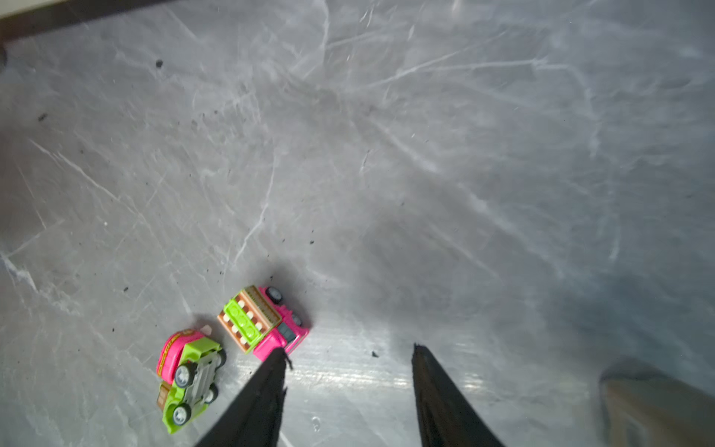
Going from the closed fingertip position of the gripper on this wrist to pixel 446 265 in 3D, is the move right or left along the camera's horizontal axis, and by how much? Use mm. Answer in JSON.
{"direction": "right", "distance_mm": 65}

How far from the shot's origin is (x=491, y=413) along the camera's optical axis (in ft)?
0.51

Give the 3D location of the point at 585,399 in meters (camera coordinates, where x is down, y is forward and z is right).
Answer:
(0.101, 0.147, 0.139)

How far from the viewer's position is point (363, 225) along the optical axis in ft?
0.59

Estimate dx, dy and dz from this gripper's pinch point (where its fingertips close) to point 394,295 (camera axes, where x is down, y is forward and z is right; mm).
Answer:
(0, 76, 32)

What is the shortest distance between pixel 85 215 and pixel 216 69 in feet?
0.55

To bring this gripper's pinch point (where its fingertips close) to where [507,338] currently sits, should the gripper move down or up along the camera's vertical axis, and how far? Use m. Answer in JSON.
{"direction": "down", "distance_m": 0.021}

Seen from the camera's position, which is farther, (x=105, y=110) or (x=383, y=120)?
(x=105, y=110)

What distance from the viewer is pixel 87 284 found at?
0.21 m

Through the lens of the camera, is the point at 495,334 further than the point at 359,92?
No

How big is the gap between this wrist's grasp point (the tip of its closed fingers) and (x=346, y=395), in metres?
0.10

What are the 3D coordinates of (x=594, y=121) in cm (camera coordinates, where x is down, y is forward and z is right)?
(-5.7, 16.0, 15.7)

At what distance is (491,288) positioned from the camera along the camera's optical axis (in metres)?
0.16

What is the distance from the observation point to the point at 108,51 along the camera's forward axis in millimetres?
234

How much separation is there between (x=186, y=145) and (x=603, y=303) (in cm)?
31.2

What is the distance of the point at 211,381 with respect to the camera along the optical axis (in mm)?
178

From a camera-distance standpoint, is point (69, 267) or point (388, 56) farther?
point (69, 267)

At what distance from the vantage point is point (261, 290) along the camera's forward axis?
0.552 feet

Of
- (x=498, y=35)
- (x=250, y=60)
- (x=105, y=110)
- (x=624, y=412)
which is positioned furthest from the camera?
(x=105, y=110)

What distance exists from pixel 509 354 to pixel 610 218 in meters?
0.10

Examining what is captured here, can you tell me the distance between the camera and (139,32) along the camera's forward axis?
0.23 meters

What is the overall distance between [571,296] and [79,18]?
469 mm

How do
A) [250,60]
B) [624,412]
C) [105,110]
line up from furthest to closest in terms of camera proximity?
[105,110] → [250,60] → [624,412]

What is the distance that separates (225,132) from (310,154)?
7.6 cm

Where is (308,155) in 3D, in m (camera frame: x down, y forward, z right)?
(-0.043, 0.191, -0.031)

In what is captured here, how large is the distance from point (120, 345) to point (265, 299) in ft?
0.47

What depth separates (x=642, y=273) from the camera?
14.8cm
